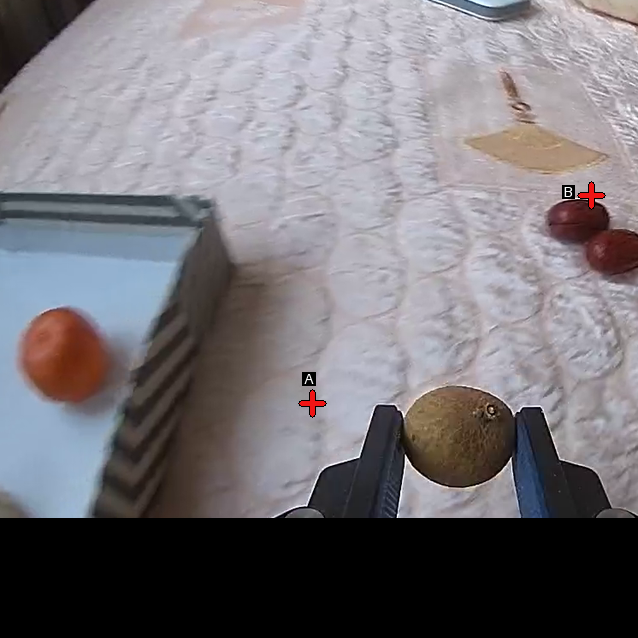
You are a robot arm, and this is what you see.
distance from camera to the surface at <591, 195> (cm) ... 22.8
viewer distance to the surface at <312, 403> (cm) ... 17.5
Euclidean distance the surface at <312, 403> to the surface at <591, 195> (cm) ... 16.4
